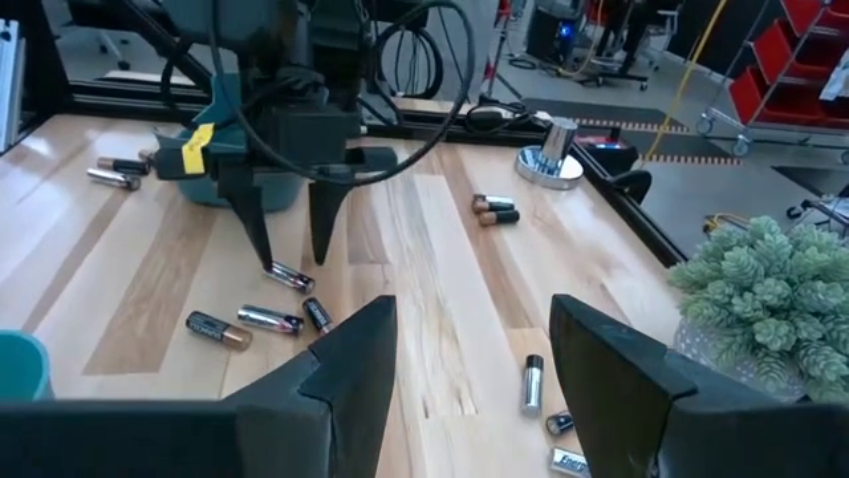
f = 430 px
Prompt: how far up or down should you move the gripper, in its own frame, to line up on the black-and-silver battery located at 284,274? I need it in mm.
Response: 103mm down.

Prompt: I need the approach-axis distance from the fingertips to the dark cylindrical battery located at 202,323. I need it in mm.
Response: 177mm.

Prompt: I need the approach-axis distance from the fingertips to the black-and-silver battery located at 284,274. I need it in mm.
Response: 243mm.

